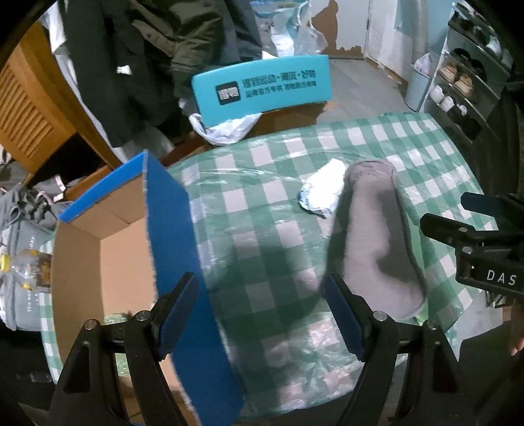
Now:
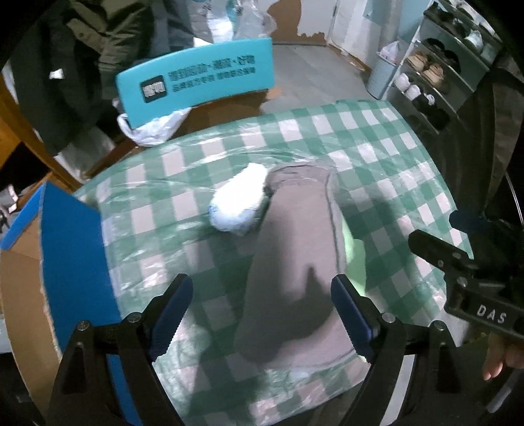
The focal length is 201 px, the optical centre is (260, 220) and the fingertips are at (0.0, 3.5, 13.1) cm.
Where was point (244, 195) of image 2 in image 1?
[331, 183]
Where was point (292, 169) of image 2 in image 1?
[367, 163]
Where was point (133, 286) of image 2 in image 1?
[225, 258]
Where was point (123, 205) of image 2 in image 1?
[214, 187]
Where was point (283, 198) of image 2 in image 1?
[363, 185]
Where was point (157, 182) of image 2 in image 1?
[246, 170]
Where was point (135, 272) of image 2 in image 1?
[228, 245]
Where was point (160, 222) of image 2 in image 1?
[252, 203]
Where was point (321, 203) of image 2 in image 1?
[391, 191]
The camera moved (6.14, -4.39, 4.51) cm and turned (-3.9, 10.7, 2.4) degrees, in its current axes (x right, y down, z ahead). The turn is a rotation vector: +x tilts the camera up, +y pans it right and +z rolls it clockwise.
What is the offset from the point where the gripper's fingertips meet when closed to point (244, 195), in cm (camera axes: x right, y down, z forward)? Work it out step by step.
Match in image 1: (331, 183)
Lens distortion: too large to triangulate
Depth by eye ≈ 21.9 cm
Right of the camera = (x − centre x) × depth / focal length = (244 − 260) × 21.9 / 201 = -1.7 cm
Down from the camera = (y − centre y) × depth / focal length = (195 − 220) × 21.9 / 201 = -2.7 cm
Offset = (right, down, depth) − fingertips = (-1.7, -2.7, 21.9) − (0.0, 3.5, 13.1) = (-1.7, -6.2, 8.8) cm
Is that point where the fingertips would close? no
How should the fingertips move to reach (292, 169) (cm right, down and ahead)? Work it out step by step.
Match in image 1: (367, 163)
Lens distortion: too large to triangulate
Depth by eye ≈ 20.5 cm
Right of the camera ≈ 3.3 cm
Down from the camera ≈ -5.4 cm
Offset = (right, down, depth) − fingertips = (3.3, -5.4, 20.5) − (0.0, 3.5, 13.1) = (3.3, -8.9, 7.4) cm
Is that point where the fingertips would close? no
